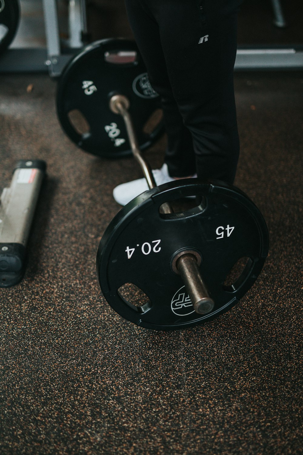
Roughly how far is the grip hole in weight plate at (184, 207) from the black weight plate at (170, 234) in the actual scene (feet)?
Around 1.8 ft.
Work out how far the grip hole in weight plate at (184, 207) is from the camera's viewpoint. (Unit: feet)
Around 6.4 ft.
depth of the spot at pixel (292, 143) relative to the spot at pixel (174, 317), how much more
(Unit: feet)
Around 2.6 ft.
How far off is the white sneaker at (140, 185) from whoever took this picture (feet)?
Around 6.4 ft.
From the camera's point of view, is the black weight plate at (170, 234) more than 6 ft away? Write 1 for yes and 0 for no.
0
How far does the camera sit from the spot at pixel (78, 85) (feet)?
Around 6.4 ft.
